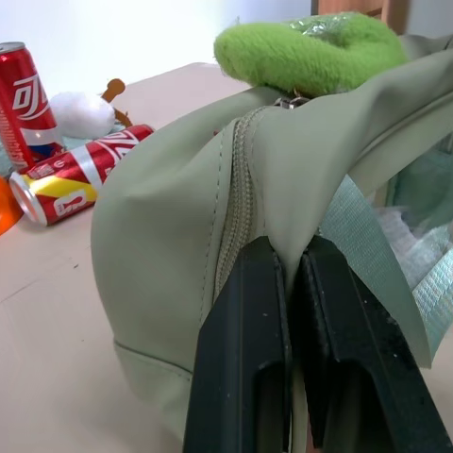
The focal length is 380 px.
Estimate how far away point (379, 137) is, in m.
0.126
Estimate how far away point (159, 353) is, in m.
0.131
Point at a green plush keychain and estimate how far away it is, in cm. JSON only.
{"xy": [316, 56], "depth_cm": 13.4}
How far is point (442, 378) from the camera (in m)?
0.199
